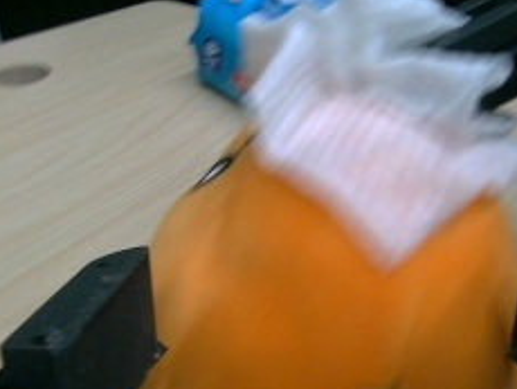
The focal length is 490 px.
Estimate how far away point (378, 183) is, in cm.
10.9
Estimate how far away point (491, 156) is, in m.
0.12
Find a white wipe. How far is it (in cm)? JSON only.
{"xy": [376, 136], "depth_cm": 11.3}
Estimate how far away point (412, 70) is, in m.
0.12
